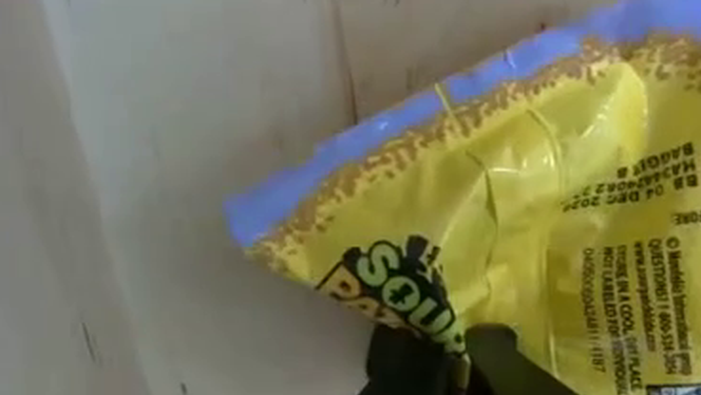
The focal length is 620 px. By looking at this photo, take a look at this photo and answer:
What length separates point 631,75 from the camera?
0.310 feet

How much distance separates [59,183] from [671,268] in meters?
0.101

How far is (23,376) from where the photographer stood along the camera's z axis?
0.367 ft

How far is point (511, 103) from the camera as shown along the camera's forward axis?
3.69 inches

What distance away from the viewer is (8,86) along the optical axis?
0.343 feet

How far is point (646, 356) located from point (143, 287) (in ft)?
0.283

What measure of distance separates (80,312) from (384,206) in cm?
5.7

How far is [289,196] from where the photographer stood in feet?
0.310

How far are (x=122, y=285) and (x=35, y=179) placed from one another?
22 millimetres

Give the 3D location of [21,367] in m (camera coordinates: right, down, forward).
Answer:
(-0.058, 0.030, 0.111)

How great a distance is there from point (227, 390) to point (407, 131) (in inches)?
2.22

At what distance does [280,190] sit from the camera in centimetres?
9.5

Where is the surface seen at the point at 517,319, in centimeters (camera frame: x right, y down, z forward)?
(2.8, 2.1, 10.1)

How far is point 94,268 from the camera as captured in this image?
0.108 meters

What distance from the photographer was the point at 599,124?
0.094 metres

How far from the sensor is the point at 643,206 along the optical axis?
0.096 metres

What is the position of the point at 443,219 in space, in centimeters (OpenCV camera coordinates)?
(1.4, 0.3, 9.2)

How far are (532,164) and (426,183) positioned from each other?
1.7cm
